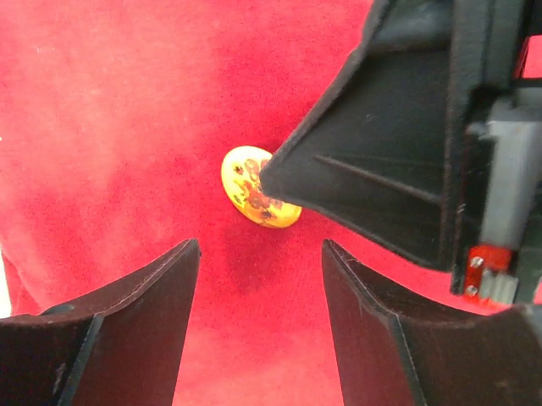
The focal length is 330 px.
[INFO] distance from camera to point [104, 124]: 0.162 metres
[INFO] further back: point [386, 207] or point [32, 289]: Point [32, 289]
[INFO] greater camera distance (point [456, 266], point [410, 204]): Point [410, 204]
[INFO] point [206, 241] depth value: 0.178 metres
